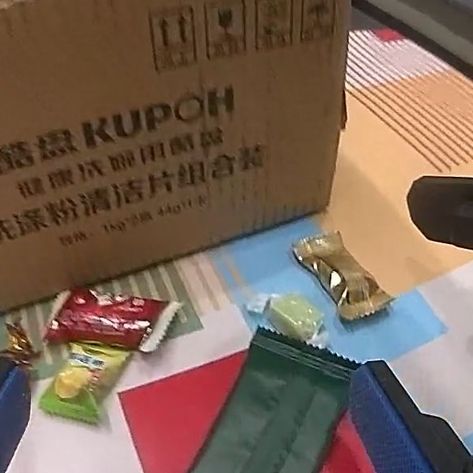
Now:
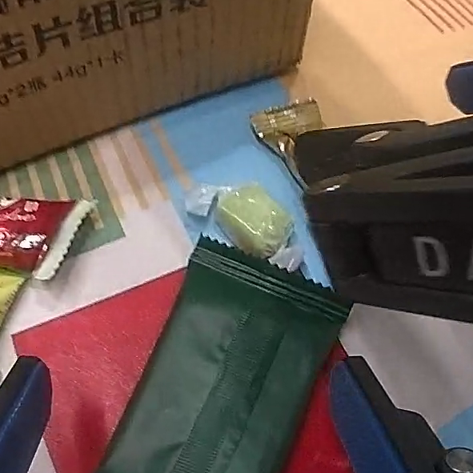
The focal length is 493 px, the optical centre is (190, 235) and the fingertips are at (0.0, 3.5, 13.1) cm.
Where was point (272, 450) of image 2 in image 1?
[309, 467]
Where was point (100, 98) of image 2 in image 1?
[186, 230]
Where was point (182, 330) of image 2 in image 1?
[245, 389]
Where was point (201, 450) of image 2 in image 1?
[257, 467]
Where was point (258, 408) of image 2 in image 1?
[298, 440]
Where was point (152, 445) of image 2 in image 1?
[222, 463]
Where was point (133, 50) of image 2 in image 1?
[212, 196]
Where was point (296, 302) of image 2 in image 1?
[325, 370]
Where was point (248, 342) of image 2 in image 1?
[291, 397]
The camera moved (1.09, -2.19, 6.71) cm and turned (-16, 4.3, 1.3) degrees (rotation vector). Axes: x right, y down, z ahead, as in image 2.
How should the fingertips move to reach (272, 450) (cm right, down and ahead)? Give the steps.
In image 1: (309, 467)
Lens distortion: too large to triangulate
Estimated depth ≈ 12.5 cm
Right of the camera ≈ 2.3 cm
Down from the camera ≈ 5.9 cm
From the fingertips = (right, down, depth) - fingertips = (2.3, 5.9, 12.5) - (0.0, 3.5, 13.1) = (2.3, 2.4, -0.6) cm
Is that point where the fingertips would close? no
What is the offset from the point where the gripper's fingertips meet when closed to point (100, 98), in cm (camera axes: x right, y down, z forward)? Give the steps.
In image 1: (186, 230)
Lens distortion: too large to triangulate
Estimated depth ≈ 16.7 cm
Right of the camera ≈ -3.2 cm
Down from the camera ≈ -4.8 cm
From the fingertips = (right, down, depth) - fingertips = (-3.2, -4.8, 16.7) - (0.0, 3.5, 13.1) = (-3.2, -8.3, 3.6) cm
Is that point where the fingertips would close? no
